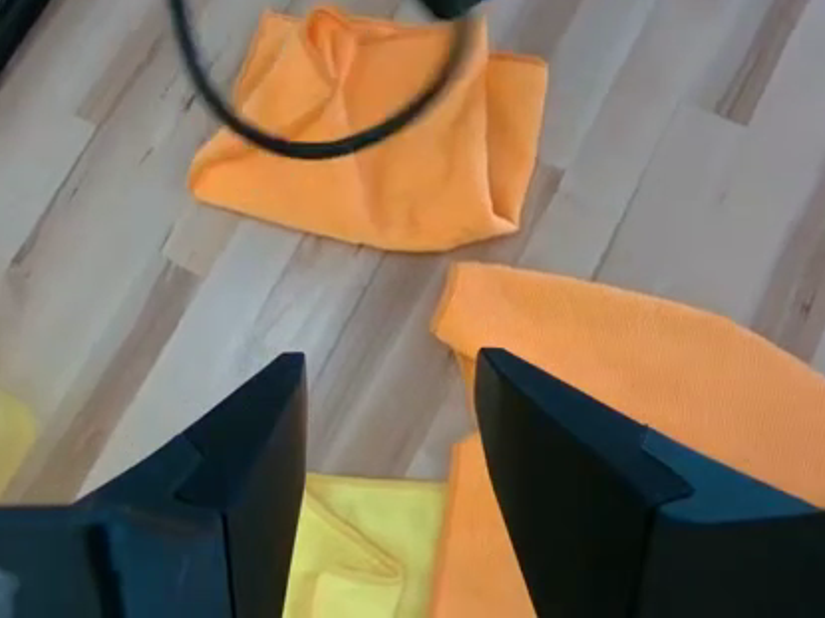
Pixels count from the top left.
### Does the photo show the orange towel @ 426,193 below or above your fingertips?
The orange towel @ 426,193 appears above the fingertips in the photo.

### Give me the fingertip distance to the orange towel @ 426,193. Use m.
Around 0.315 metres to the orange towel @ 426,193.

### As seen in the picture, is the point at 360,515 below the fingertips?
Yes.

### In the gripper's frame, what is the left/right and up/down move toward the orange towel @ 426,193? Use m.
The gripper should go 0.052 metres right and 0.042 metres down.

